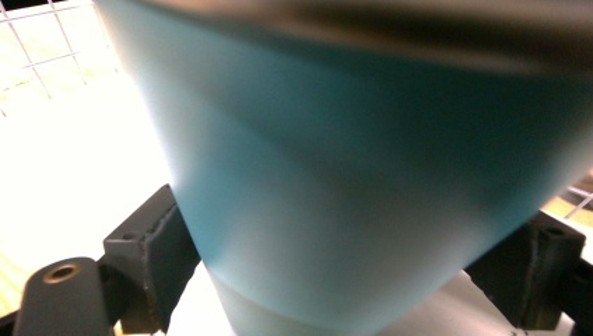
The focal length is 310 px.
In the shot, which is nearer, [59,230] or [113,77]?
[59,230]

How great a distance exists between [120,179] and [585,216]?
0.940 feet

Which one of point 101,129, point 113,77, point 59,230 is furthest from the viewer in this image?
point 113,77

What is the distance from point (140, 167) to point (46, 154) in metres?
0.053

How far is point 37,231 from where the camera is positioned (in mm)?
137

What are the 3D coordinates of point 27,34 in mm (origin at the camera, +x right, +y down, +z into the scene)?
(-256, -127, 288)

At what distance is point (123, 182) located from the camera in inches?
6.36

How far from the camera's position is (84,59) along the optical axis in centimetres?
26.3

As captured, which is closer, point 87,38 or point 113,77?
point 113,77

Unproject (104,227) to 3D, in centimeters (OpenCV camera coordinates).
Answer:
(-9.0, 2.8, 14.1)

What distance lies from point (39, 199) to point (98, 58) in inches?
6.69

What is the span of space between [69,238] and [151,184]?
0.144ft

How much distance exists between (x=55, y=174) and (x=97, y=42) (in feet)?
0.630

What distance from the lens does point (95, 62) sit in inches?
10.24

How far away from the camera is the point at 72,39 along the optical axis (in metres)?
0.293

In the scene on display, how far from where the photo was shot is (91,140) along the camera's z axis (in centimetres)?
18.2

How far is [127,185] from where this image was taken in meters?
0.161

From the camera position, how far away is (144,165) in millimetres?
173

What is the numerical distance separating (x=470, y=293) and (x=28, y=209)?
0.692ft

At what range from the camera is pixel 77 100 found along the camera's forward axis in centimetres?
21.4

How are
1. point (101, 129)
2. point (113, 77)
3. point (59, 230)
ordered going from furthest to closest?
point (113, 77) > point (101, 129) > point (59, 230)

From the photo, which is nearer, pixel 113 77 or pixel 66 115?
pixel 66 115

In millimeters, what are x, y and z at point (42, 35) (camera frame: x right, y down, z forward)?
(-243, -127, 290)
